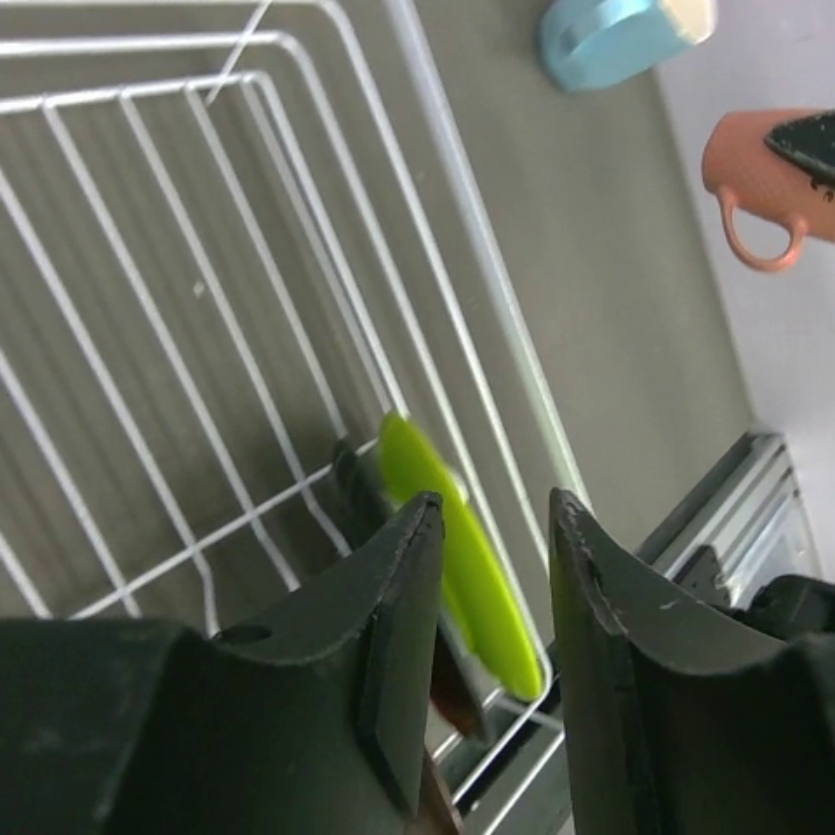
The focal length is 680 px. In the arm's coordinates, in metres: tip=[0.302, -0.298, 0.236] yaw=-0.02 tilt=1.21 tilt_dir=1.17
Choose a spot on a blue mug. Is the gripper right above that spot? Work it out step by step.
Blue mug: pixel (594, 42)
Where the gripper would land: (161, 525)
Offset right in the picture ≈ 0.244 m
Offset up in the picture ≈ 0.346 m
Picture right, in the arm's axes = (cos(yaw), sin(yaw)) = (cos(-0.02), sin(-0.02)) = (1.000, -0.020)
Picture up, in the arm's axes = (-sin(yaw), cos(yaw)) = (0.020, 1.000)
Move = offset right × picture right + offset up × picture up = 0.244 × (1.000, -0.020) + 0.346 × (0.020, 1.000) = (0.251, 0.341) m
Target = tip + move = (0.302, -0.298) + (0.251, 0.341) = (0.553, 0.043) m
Distance to move = √(0.251² + 0.341²) = 0.423 m
Lined up (within 0.02 m)? 0.423 ≥ 0.02, so no
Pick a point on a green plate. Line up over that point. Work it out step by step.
Green plate: pixel (477, 599)
Where the gripper would land: (161, 525)
Offset right in the picture ≈ 0.081 m
Offset up in the picture ≈ -0.029 m
Picture right, in the arm's axes = (cos(yaw), sin(yaw)) = (cos(-0.02), sin(-0.02)) = (1.000, -0.020)
Picture up, in the arm's axes = (-sin(yaw), cos(yaw)) = (0.020, 1.000)
Move = offset right × picture right + offset up × picture up = 0.081 × (1.000, -0.020) + (-0.029) × (0.020, 1.000) = (0.080, -0.031) m
Target = tip + move = (0.302, -0.298) + (0.080, -0.031) = (0.382, -0.329) m
Distance to move = √(0.080² + (-0.031)²) = 0.086 m
Already lined up (within 0.02 m)? 0.086 ≥ 0.02, so no
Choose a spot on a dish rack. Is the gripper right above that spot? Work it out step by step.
Dish rack: pixel (192, 282)
Where the gripper would land: (161, 525)
Offset right in the picture ≈ 0.003 m
Offset up in the picture ≈ 0.115 m
Picture right, in the arm's axes = (cos(yaw), sin(yaw)) = (cos(-0.02), sin(-0.02)) = (1.000, -0.020)
Picture up, in the arm's axes = (-sin(yaw), cos(yaw)) = (0.020, 1.000)
Move = offset right × picture right + offset up × picture up = 0.003 × (1.000, -0.020) + 0.115 × (0.020, 1.000) = (0.005, 0.115) m
Target = tip + move = (0.302, -0.298) + (0.005, 0.115) = (0.307, -0.183) m
Distance to move = √(0.005² + 0.115²) = 0.115 m
Lined up (within 0.02 m)? 0.115 ≥ 0.02, so no
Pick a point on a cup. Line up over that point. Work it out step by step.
Cup: pixel (748, 178)
Where the gripper would land: (161, 525)
Offset right in the picture ≈ 0.240 m
Offset up in the picture ≈ 0.193 m
Picture right, in the arm's axes = (cos(yaw), sin(yaw)) = (cos(-0.02), sin(-0.02)) = (1.000, -0.020)
Picture up, in the arm's axes = (-sin(yaw), cos(yaw)) = (0.020, 1.000)
Move = offset right × picture right + offset up × picture up = 0.240 × (1.000, -0.020) + 0.193 × (0.020, 1.000) = (0.244, 0.188) m
Target = tip + move = (0.302, -0.298) + (0.244, 0.188) = (0.546, -0.110) m
Distance to move = √(0.244² + 0.188²) = 0.308 m
Already lined up (within 0.02 m)? 0.308 ≥ 0.02, so no
